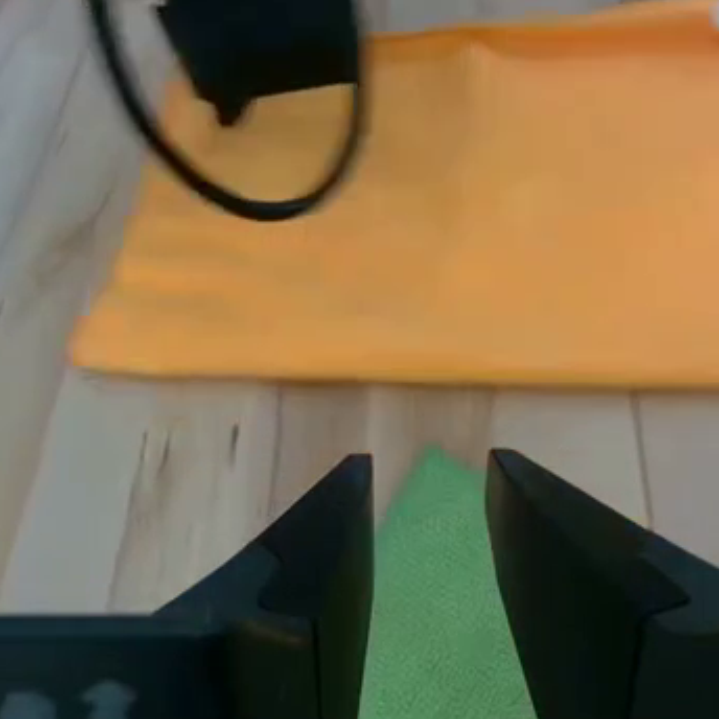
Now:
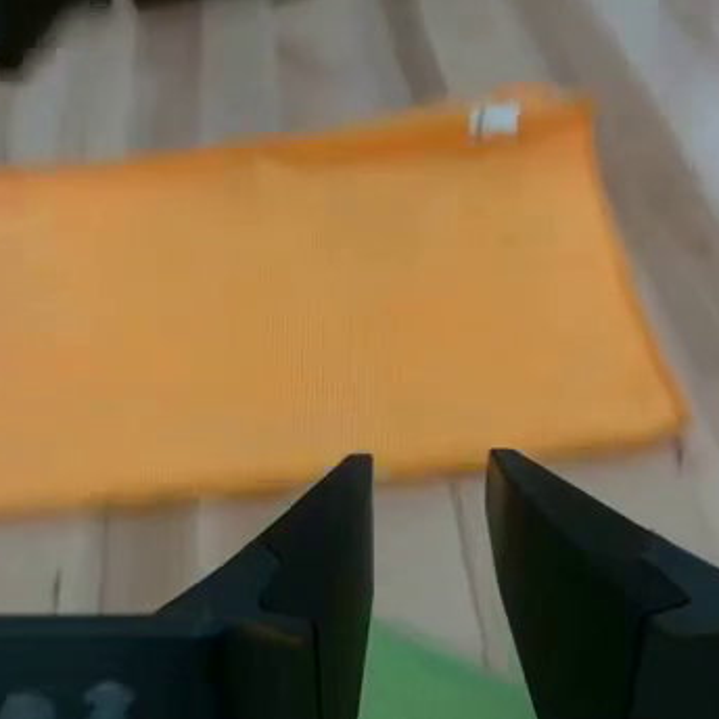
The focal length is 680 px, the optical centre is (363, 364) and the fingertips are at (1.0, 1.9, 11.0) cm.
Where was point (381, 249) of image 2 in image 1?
[599, 150]
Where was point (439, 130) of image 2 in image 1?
[682, 24]
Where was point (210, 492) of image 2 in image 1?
[379, 380]
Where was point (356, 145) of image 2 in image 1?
[584, 36]
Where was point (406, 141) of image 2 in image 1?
[642, 33]
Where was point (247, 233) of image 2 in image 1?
[453, 123]
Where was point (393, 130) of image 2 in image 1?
[629, 21]
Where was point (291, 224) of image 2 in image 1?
[502, 117]
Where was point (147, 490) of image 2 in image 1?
[317, 371]
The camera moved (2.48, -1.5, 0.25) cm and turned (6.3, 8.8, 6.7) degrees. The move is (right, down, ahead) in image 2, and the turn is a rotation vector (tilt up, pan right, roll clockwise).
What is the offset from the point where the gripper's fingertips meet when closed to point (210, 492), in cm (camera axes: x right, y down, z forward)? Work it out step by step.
In image 1: (379, 380)
Lens distortion: small
Corrected for the turn = (379, 380) rotated by (-6.3, -8.8, -6.7) degrees = (280, 460)
Parallax in x = 280 - 210 = 70 px
Pixels from centre = 280 - 363 = -83 px
Depth = (focal length × move right - pixels from centre × move ahead) / parallax = (680 × 2.48 - (-83) × 0.25) / 70 = (1686.4 - (-20.75)) / 70 = 1707.15 / 70 = 24.4 cm
Right of the camera = (x - centre x) × depth / focal length = (210 - 363) × 24.4 / 680 = -5.5 cm
Down from the camera = (y - centre y) × depth / focal length = (492 - 364) × 24.4 / 680 = 4.6 cm
Offset = (right, down, depth) - fingertips = (-5.5, 4.6, 24.4) - (1.0, 1.9, 11.0) = (-6.5, 2.7, 13.4) cm
Is that point where the fingertips would close? no
